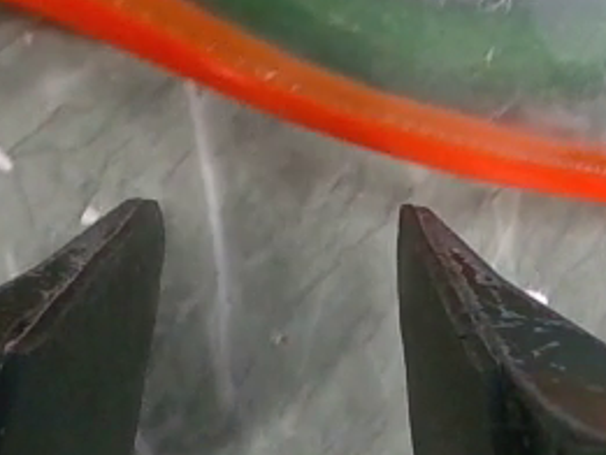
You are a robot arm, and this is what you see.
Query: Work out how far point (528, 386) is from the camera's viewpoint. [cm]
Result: 7.9 cm
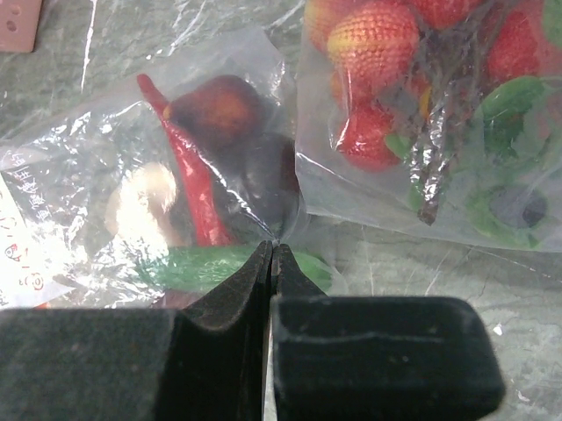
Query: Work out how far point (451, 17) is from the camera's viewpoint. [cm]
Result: 13.2 cm
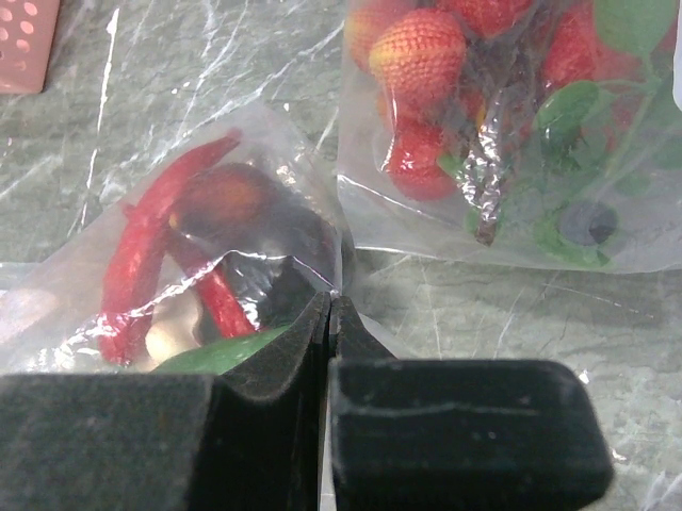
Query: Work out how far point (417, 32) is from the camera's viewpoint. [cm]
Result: 15.7 cm
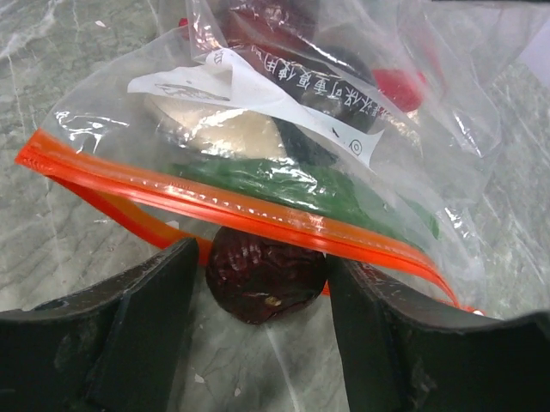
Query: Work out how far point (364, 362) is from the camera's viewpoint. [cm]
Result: 9.1 cm
